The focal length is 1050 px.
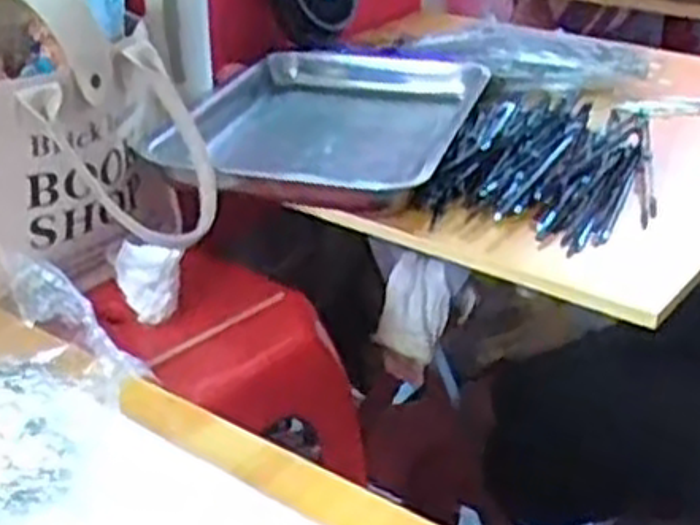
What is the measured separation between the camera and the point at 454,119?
1.080 metres

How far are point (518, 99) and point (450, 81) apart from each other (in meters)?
0.089

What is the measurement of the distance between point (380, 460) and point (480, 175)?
522 millimetres

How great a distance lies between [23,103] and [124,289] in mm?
183

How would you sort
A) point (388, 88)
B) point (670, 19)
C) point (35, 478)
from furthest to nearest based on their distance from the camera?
1. point (670, 19)
2. point (388, 88)
3. point (35, 478)

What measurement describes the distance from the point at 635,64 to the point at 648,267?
0.370 m

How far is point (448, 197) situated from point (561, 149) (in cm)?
11.4

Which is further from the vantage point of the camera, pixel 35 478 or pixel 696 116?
pixel 696 116

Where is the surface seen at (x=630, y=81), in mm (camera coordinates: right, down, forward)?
(290, -187, 1086)

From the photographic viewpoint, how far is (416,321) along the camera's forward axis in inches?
41.07

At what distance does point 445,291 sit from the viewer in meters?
1.050

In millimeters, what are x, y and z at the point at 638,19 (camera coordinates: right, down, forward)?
(398, -335, 1451)

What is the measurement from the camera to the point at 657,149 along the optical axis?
0.963 metres

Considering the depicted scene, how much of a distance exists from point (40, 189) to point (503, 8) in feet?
2.768

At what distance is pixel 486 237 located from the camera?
0.843m

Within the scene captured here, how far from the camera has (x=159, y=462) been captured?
2.175ft

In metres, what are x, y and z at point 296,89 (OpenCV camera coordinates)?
(-0.058, -0.187, 1.131)

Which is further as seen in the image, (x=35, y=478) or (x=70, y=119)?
(x=70, y=119)

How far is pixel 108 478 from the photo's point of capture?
0.647m

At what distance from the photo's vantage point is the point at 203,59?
3.463ft

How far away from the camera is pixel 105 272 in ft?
2.981

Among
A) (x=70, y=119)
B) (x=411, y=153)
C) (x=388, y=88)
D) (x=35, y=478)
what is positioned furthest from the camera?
(x=388, y=88)

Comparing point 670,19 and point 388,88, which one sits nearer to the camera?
point 388,88
